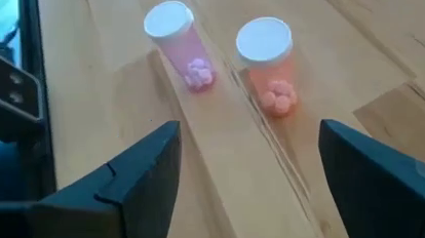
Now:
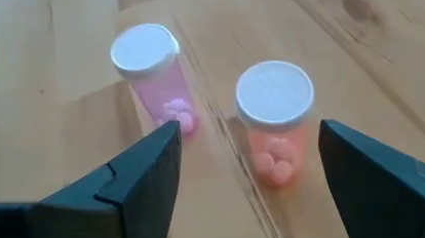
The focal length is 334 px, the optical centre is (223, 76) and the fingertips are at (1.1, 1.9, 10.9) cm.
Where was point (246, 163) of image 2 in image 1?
[255, 102]
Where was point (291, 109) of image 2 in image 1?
[277, 50]
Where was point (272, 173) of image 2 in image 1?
[275, 106]
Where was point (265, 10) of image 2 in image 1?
out of view
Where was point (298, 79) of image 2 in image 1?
[281, 28]
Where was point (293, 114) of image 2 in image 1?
[278, 53]
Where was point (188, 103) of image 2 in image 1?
[206, 61]
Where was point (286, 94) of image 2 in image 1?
[271, 39]
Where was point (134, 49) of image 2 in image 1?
[159, 21]
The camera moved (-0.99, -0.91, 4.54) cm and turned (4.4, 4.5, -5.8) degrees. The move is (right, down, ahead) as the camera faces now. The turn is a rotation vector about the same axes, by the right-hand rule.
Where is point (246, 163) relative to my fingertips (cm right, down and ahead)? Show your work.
In image 1: (255, 102)
Lens distortion: small
Corrected for the turn = (255, 102) rotated by (-4.4, -4.5, 5.8) degrees = (225, 130)
Disparity in y = 130 - 163 = -33 px
Pixels from centre = 130 - 76 = 54 px
Depth = (focal length × move down - pixels from centre × move ahead) / disparity = (334 × (-0.91) - 54 × 4.54) / (-33) = (-303.94 - 245.16) / (-33) = -549.1 / (-33) = 16.6 cm
Right of the camera = (x - centre x) × depth / focal length = (246 - 223) × 16.6 / 334 = 1.1 cm
Down from the camera = (y - centre y) × depth / focal length = (163 - 76) × 16.6 / 334 = 4.3 cm
From the fingertips = (right, down, depth) - fingertips = (1.1, 4.3, 16.6) - (1.1, 1.9, 10.9) = (0.0, 2.4, 5.7) cm
If I closed now, would that point be between the fingertips? no
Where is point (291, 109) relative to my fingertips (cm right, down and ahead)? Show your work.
In image 1: (277, 50)
Lens distortion: small
Corrected for the turn = (277, 50) rotated by (-4.4, -4.5, 5.8) degrees = (251, 80)
Disparity in x = 251 - 291 = -40 px
Pixels from centre = 251 - 223 = 28 px
Depth = (focal length × move right - pixels from centre × move ahead) / disparity = (334 × (-0.99) - 28 × 4.54) / (-40) = (-330.66 - 127.12) / (-40) = -457.78 / (-40) = 11.4 cm
Right of the camera = (x - centre x) × depth / focal length = (291 - 223) × 11.4 / 334 = 2.3 cm
Down from the camera = (y - centre y) × depth / focal length = (109 - 76) × 11.4 / 334 = 1.1 cm
From the fingertips = (right, down, depth) - fingertips = (2.3, 1.1, 11.4) - (1.1, 1.9, 10.9) = (1.2, -0.8, 0.5) cm
If I closed now, would that point be between the fingertips? maybe
